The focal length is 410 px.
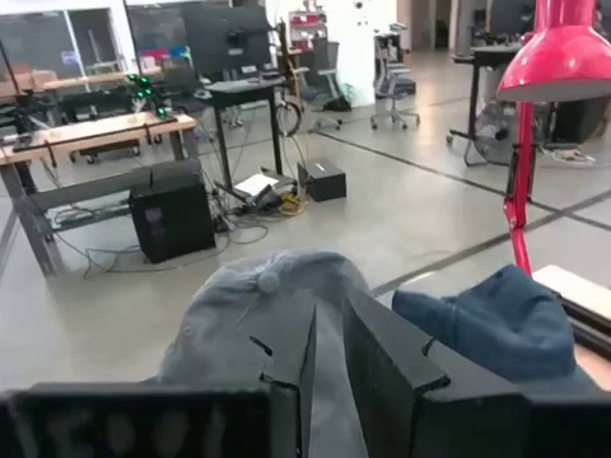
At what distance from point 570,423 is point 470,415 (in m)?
0.011

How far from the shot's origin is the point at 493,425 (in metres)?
0.041

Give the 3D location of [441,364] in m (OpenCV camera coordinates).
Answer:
(0.022, 0.022, 0.066)

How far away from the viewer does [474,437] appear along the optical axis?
0.147ft

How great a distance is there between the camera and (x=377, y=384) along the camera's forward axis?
0.249ft

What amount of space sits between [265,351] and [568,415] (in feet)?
0.149

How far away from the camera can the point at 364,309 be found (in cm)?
9.0

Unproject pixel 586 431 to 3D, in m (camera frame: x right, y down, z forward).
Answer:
(0.025, 0.018, 0.037)

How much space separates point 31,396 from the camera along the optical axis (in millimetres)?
34

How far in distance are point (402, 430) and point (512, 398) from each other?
3.1 cm

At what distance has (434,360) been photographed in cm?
6.7

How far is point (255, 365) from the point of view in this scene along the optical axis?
0.213ft

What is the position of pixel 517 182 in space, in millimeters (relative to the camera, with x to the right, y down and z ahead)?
(337, -74, 666)

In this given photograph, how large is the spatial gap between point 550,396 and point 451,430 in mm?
17

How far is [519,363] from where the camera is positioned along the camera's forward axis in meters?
0.341

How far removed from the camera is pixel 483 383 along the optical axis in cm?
6.0
